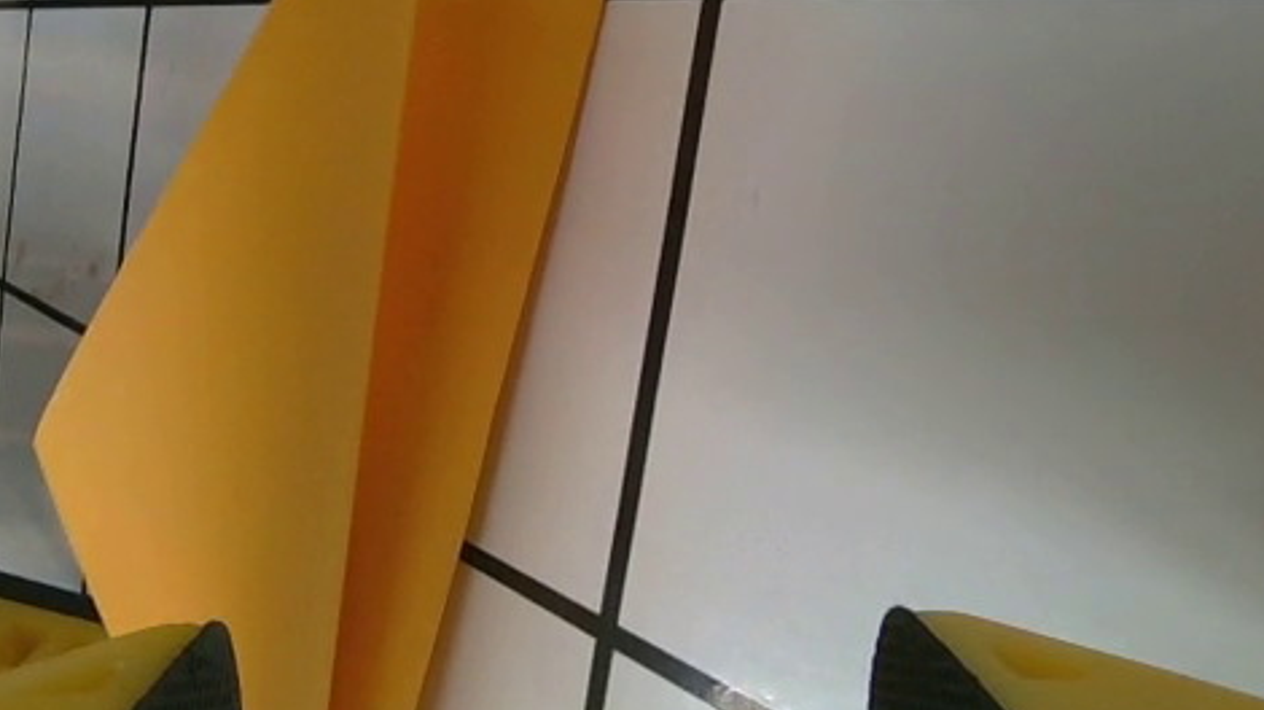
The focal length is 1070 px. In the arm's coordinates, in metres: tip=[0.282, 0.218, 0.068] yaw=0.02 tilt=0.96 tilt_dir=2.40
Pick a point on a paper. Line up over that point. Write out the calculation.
Paper: pixel (267, 431)
Spot straight below the gripper: (888, 596)
Error right in the picture ≈ -0.062 m
Error up in the picture ≈ 0.022 m
Picture right, in the arm's axes = (cos(yaw), sin(yaw)) = (cos(0.02), sin(0.02)) = (1.000, 0.020)
Picture up, in the arm's axes = (-sin(yaw), cos(yaw)) = (-0.020, 1.000)
Move = error right × picture right + error up × picture up = -0.062 × (1.000, 0.020) + 0.022 × (-0.020, 1.000) = (-0.062, 0.021) m
New position = tip + move = (0.282, 0.218) + (-0.062, 0.021) = (0.220, 0.239) m
Length of the move = √((-0.062)² + 0.021²) = 0.065 m
Lined up already (within 0.02 m)? 0.065 ≥ 0.02, so no
